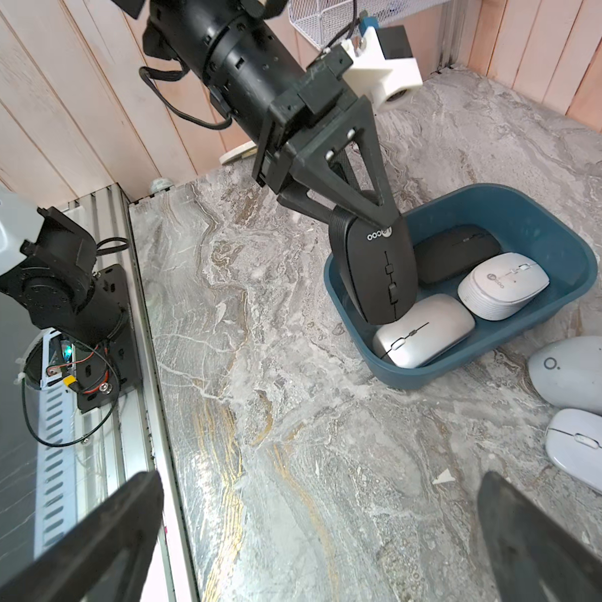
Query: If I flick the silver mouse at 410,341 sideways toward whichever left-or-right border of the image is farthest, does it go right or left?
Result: Left
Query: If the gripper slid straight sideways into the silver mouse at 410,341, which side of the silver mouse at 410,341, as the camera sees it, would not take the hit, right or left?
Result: Right
